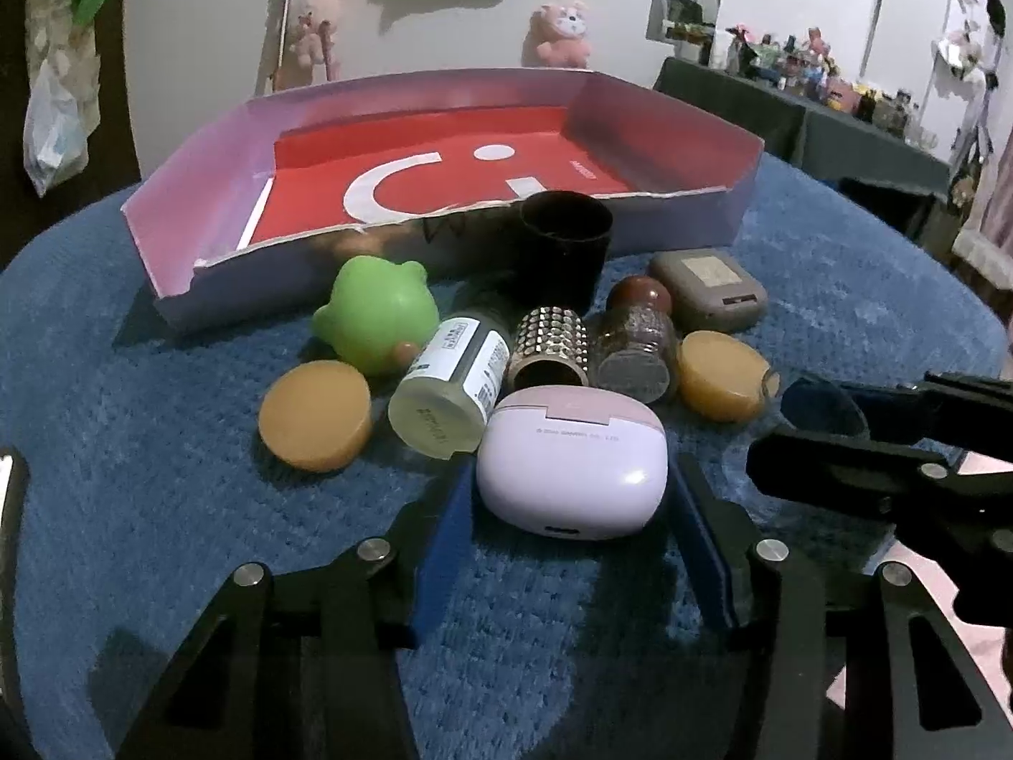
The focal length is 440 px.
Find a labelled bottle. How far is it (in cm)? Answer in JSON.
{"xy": [453, 385], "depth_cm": 10.7}
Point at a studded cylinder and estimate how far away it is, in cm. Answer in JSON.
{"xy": [550, 348], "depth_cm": 12.8}
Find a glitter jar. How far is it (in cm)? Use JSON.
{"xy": [636, 352], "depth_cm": 12.9}
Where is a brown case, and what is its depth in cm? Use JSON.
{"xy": [710, 291], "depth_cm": 16.7}
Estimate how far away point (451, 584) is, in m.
0.079
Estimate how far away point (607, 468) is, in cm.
10.1
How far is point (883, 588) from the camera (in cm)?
5.3
